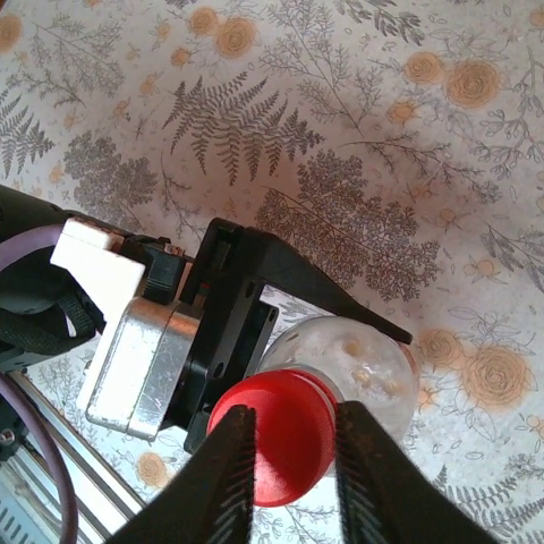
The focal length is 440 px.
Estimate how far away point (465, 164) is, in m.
0.33
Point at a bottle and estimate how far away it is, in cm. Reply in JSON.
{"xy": [366, 365], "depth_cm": 17.9}
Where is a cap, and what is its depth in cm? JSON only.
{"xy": [273, 441], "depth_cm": 10.4}
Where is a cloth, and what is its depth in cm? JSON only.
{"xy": [398, 136], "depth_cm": 35.0}
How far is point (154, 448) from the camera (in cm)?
38.4
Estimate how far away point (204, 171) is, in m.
0.40
